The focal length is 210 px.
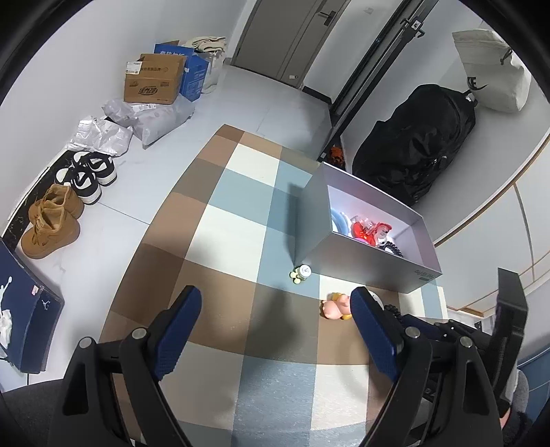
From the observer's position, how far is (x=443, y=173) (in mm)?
438

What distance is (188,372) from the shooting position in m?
0.116

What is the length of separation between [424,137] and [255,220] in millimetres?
472

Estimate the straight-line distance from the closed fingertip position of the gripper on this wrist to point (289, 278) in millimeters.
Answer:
64

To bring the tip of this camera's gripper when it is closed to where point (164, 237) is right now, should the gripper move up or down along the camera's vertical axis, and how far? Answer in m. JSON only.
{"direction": "up", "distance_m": 0.033}

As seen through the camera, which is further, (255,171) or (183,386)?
(255,171)

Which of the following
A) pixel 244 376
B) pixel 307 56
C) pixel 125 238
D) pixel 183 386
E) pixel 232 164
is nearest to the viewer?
pixel 183 386

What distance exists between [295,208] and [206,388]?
0.675 feet

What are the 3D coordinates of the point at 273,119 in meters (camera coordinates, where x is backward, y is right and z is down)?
(-1.279, -0.005, -0.778)

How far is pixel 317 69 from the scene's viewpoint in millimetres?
1738

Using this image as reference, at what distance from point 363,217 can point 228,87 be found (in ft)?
5.407

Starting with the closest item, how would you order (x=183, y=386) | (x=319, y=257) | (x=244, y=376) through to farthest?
(x=183, y=386)
(x=244, y=376)
(x=319, y=257)

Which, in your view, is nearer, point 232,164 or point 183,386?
point 183,386

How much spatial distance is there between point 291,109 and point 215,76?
2.203 ft

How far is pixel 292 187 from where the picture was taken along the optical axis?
0.266 metres

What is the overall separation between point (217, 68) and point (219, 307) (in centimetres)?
154.3

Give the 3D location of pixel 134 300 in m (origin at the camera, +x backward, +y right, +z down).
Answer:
(-0.126, -0.104, 0.049)

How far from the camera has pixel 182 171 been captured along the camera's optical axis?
76.1 cm

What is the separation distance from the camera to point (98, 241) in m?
0.491

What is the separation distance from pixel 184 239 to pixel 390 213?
254mm

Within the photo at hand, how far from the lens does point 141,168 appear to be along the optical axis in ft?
2.246

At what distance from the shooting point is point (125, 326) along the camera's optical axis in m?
0.113

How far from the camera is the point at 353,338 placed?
18.0cm

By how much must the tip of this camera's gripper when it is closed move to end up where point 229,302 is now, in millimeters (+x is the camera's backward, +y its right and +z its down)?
(-28, -35, 19)

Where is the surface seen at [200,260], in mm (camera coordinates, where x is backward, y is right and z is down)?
(-167, -61, 22)

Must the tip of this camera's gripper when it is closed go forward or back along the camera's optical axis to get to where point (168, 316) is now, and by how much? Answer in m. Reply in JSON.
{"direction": "back", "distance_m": 0.054}
